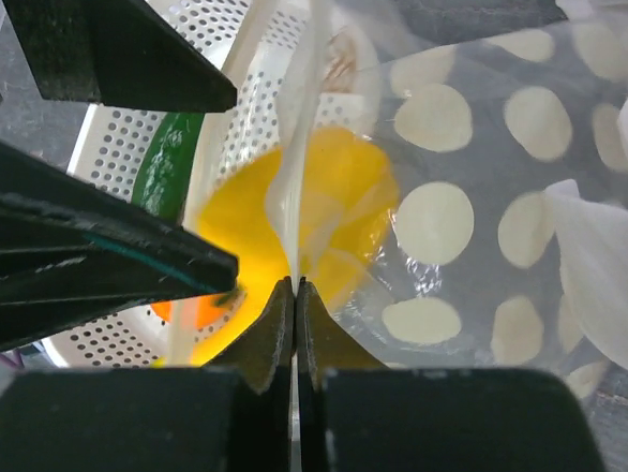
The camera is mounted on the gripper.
The spot at (x=36, y=17) lies at roughly 5.6 inches from the camera.
From the lens, the spot at (x=313, y=300) is about 4.7 inches away.
The spot at (x=226, y=107) has a depth from the camera of 7.0 inches.
